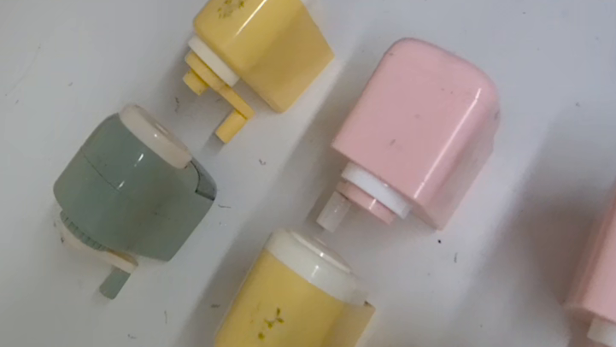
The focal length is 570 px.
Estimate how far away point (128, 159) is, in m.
0.305
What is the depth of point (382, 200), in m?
0.254
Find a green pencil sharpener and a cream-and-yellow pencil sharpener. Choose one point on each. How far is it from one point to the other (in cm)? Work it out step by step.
Green pencil sharpener: pixel (135, 191), depth: about 30.7 cm
Cream-and-yellow pencil sharpener: pixel (300, 312), depth: about 24.4 cm
Gap in the image plane: about 9.3 cm
Depth gap = 30.7 - 24.4 = 6.3 cm
Total distance = sqrt(gap in the image plane^2 + depth gap^2) = sqrt(9.3^2 + 6.3^2) = 11.2 cm
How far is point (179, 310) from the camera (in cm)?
35.5
